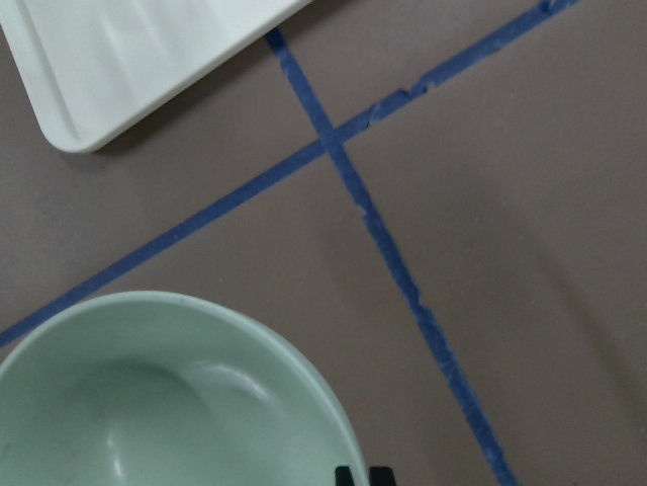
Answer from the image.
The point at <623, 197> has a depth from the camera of 0.223 m.
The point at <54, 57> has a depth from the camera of 0.325 m.
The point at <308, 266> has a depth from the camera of 0.267 m.
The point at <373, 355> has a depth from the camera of 0.254 m.
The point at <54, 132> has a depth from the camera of 0.312 m.
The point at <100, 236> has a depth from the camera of 0.309 m.
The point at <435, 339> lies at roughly 0.246 m from the camera.
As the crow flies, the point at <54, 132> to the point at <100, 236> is 0.077 m.
